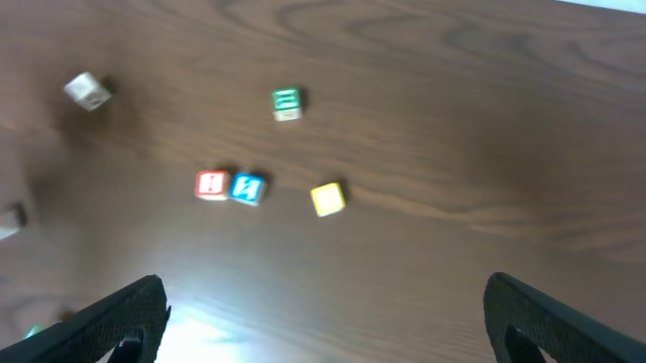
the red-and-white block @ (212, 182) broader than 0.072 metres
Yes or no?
no

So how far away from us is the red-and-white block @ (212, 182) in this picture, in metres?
~0.386 metres

